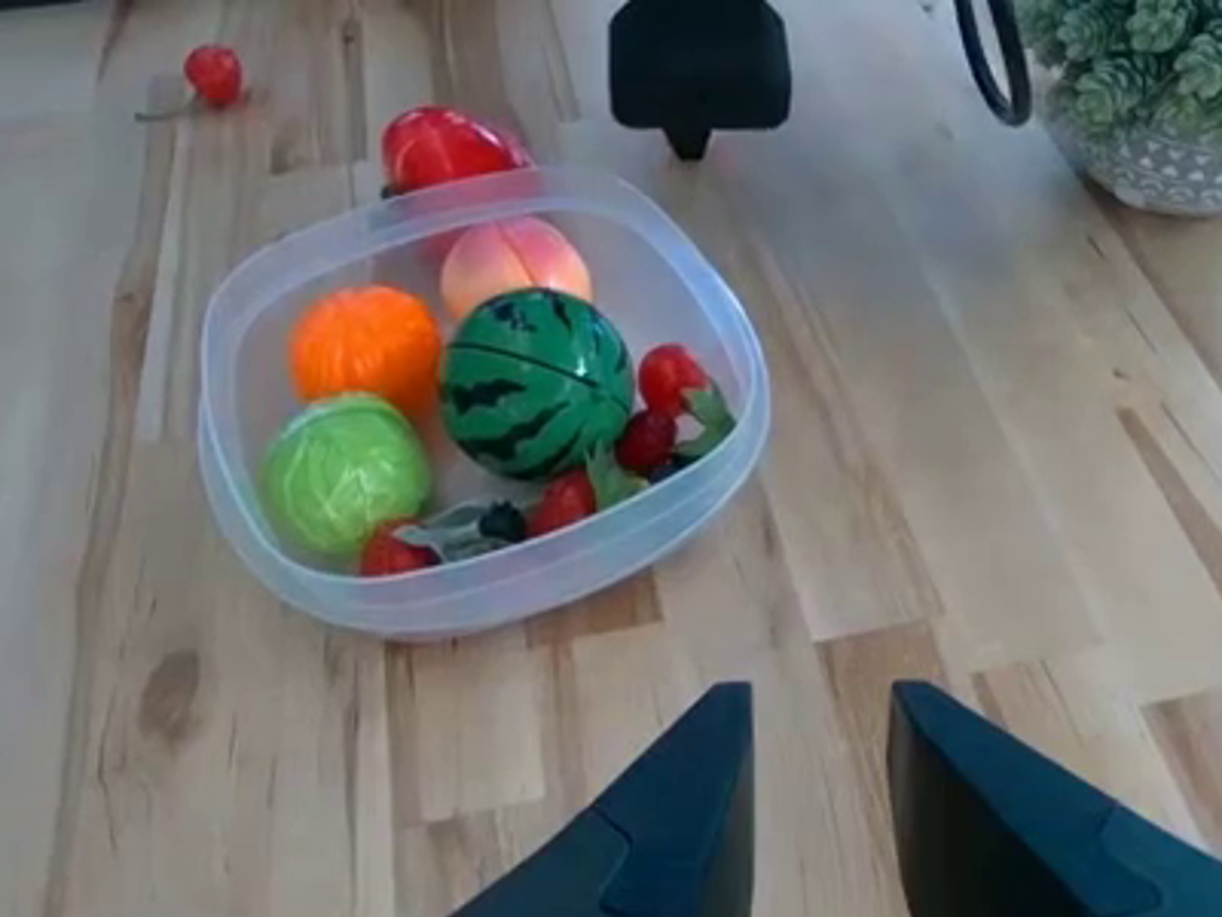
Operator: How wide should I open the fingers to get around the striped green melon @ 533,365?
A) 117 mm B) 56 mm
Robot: B)
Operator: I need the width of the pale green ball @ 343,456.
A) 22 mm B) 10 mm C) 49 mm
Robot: C)
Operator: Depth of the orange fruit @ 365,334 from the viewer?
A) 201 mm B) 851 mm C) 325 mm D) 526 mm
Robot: C)
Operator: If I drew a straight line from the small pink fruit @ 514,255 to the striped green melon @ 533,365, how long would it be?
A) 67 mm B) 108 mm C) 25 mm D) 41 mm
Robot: A)
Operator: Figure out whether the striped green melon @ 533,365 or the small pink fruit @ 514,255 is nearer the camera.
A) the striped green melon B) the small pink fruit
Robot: A)
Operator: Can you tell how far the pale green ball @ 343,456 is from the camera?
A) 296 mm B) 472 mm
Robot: A)
